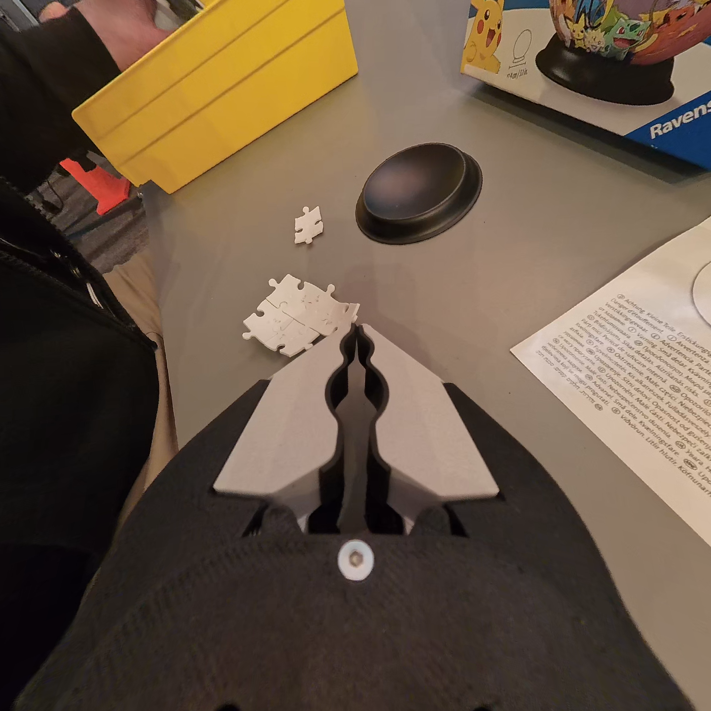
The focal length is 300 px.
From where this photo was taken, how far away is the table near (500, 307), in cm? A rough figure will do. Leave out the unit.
16
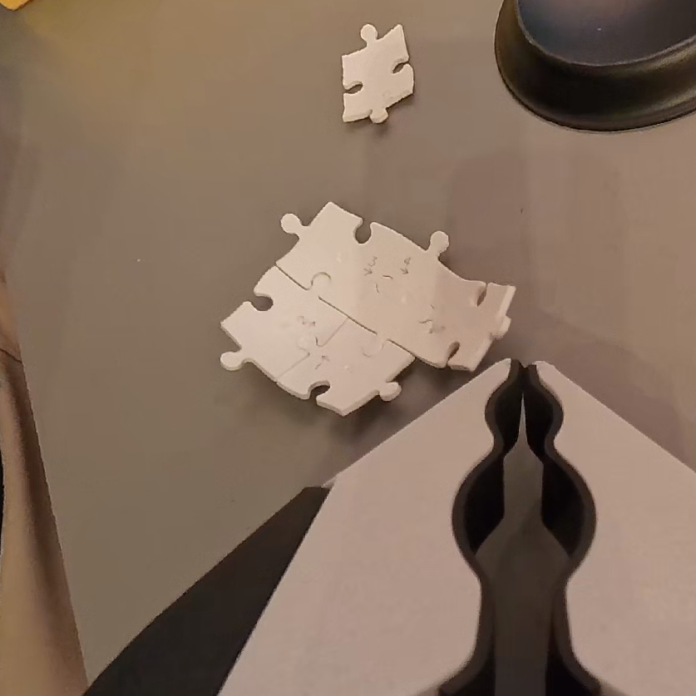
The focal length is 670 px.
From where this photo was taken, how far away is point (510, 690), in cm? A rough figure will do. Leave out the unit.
13
